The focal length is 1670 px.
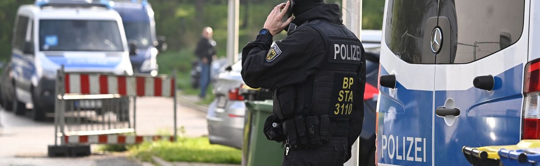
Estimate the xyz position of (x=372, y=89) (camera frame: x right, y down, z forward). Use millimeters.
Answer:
(853, 50, 13883)

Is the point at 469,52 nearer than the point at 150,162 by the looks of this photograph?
Yes

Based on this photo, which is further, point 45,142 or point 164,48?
point 164,48

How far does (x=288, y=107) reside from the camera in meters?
8.50

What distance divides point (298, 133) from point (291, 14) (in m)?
0.71

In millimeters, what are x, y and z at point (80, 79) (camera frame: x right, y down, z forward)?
(-2262, -42, 20000)

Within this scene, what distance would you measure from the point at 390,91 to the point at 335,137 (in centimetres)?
111

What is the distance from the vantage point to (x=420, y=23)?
358 inches

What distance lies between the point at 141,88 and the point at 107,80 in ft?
1.86

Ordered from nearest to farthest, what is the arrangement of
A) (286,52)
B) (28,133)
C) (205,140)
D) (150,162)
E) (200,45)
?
(286,52) → (150,162) → (205,140) → (28,133) → (200,45)

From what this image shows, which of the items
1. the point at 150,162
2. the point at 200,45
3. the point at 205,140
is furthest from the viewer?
the point at 200,45

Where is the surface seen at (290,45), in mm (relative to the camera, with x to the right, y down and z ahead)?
(102, -186, 8289)

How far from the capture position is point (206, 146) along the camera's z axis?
20672 millimetres

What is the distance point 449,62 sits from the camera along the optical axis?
8586mm

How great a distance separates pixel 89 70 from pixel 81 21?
252 centimetres

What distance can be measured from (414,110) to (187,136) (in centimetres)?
1421

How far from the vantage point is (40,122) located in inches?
1179

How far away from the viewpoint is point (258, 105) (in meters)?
11.6

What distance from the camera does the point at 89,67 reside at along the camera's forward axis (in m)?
28.5

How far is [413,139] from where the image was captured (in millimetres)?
9133

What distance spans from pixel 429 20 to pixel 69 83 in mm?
11424

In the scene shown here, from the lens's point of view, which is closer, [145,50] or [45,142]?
[45,142]

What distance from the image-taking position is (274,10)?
8734mm
